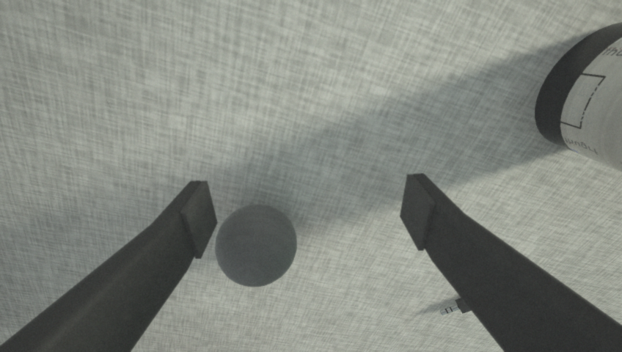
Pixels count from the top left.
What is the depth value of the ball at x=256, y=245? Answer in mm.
117
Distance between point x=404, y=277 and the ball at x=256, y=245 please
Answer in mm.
122
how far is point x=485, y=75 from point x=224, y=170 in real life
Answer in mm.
138
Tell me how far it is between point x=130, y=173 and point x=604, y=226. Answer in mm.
293
